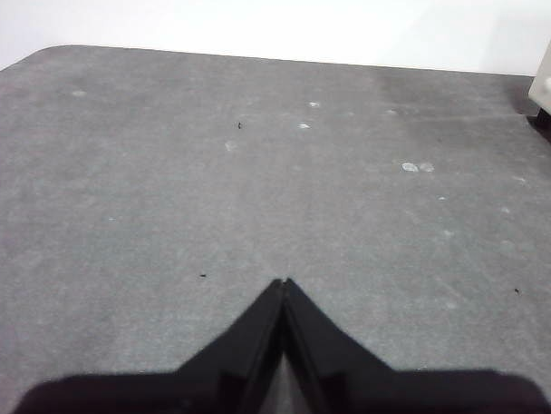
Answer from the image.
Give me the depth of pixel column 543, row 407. 5.1cm
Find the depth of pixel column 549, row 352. 24.9cm
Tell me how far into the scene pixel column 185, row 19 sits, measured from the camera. 66.4cm
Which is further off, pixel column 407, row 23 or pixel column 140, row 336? pixel column 407, row 23
